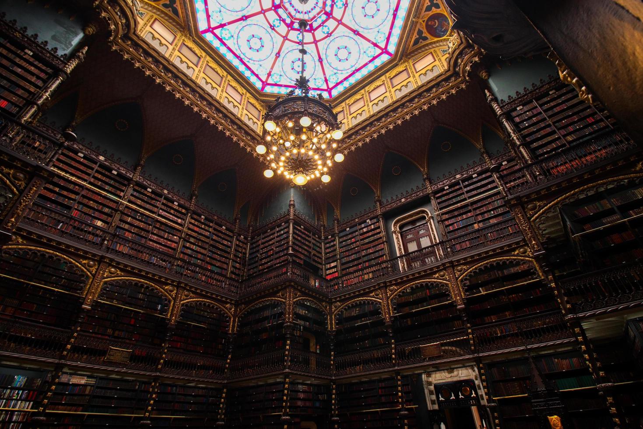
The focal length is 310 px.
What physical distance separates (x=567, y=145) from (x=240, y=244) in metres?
9.94

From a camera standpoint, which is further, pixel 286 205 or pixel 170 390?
pixel 286 205

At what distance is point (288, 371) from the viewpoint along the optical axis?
7.63 m

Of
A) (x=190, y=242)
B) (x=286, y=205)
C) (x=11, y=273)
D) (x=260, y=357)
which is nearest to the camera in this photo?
(x=11, y=273)

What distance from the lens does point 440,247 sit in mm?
8992

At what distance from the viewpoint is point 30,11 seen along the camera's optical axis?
22.7 feet

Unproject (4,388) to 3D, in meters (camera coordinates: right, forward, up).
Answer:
(-5.69, 5.63, -3.12)

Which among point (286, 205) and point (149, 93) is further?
point (286, 205)

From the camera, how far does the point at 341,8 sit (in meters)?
11.5

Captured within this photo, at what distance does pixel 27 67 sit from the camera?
256 inches

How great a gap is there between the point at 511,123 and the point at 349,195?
19.8ft

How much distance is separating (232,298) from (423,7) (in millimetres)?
11499

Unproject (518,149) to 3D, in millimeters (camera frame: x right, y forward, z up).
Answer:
(4645, 7398, 1533)

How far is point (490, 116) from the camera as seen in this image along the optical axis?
9.63 meters

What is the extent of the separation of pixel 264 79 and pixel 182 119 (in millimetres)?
3914

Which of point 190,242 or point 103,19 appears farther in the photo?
point 190,242

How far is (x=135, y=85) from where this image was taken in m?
9.14

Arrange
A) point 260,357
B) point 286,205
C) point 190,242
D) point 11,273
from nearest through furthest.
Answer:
point 11,273
point 260,357
point 190,242
point 286,205

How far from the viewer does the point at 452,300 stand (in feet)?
26.1

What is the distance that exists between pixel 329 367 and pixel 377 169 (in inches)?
273

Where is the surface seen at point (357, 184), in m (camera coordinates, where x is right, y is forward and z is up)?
(1.41, 12.30, 1.19)

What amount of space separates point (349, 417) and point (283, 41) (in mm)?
12725

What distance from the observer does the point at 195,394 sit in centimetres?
802
